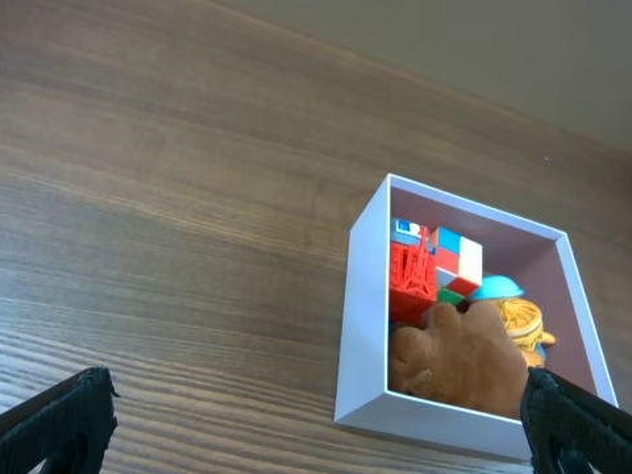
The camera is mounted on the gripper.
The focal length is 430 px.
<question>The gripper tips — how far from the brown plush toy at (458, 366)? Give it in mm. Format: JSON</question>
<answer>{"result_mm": 250}</answer>
